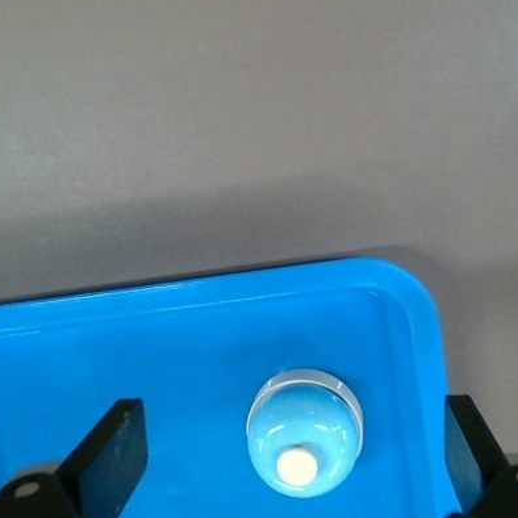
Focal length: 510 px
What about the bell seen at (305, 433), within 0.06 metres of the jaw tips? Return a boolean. False
